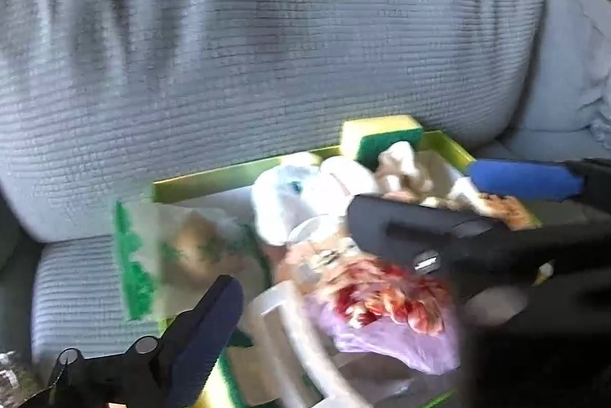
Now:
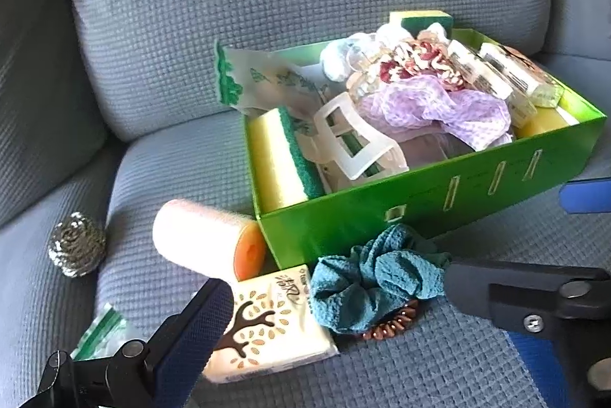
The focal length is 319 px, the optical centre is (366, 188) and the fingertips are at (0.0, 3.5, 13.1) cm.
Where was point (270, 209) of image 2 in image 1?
out of view
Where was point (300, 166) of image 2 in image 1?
out of view
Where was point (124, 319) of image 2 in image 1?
out of view
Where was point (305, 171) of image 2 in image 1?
out of view
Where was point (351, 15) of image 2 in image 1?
[294, 127]
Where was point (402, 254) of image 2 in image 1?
out of view
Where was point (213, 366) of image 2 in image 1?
out of view
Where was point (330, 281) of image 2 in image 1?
out of view
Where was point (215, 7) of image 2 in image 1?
[117, 120]
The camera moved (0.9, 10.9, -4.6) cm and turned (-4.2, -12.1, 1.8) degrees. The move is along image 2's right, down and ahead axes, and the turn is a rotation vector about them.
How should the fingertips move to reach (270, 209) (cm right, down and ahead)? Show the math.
Same point in image 1: out of view, so can't triangulate
Depth ≈ 14.8 cm
Right of the camera = (x - centre x) * depth / focal length = (270 - 366) * 14.8 / 319 = -4.5 cm
Down from the camera = (y - centre y) * depth / focal length = (209 - 188) * 14.8 / 319 = 1.0 cm
From the fingertips = (right, down, depth) - fingertips = (-4.5, 1.0, 14.8) - (0.0, 3.5, 13.1) = (-4.5, -2.5, 1.7) cm
Is that point where the fingertips would close? no
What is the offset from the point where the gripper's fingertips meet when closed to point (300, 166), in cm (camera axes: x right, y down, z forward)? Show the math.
Same point in image 1: out of view, so can't triangulate
Depth ≈ 16.4 cm
Right of the camera = (x - centre x) * depth / focal length = (300 - 366) * 16.4 / 319 = -3.4 cm
Down from the camera = (y - centre y) * depth / focal length = (166 - 188) * 16.4 / 319 = -1.1 cm
From the fingertips = (right, down, depth) - fingertips = (-3.4, -1.1, 16.4) - (0.0, 3.5, 13.1) = (-3.4, -4.6, 3.3) cm
Is that point where the fingertips would close? no
